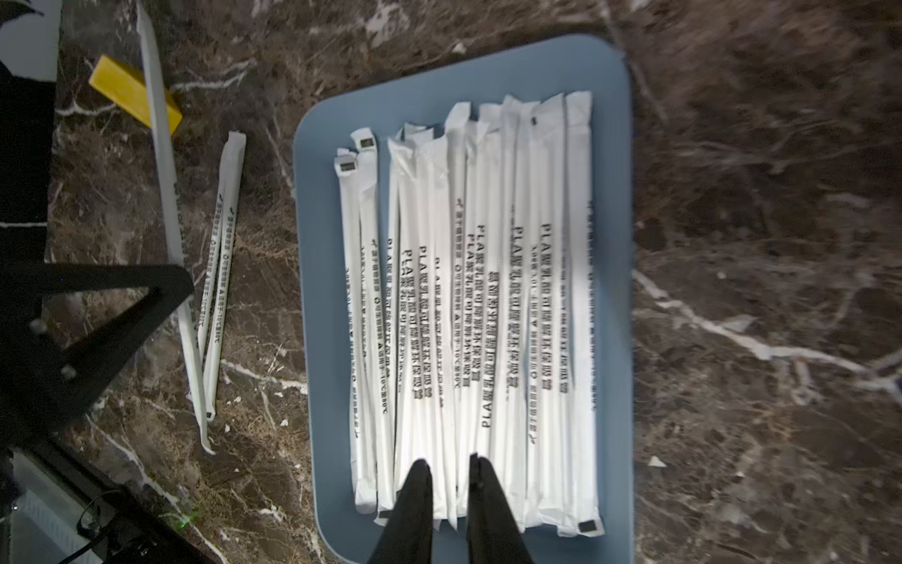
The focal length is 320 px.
The lateral offset of the yellow block at pixel (117, 79) from the gripper fingertips is 26.7 cm left.
From the hand camera's perspective, the yellow block at pixel (117, 79) is offset from the gripper centerline by 11.6 cm up.
The along-axis distance from the fingertips to the yellow block at pixel (117, 79) works out to 23.3 cm.
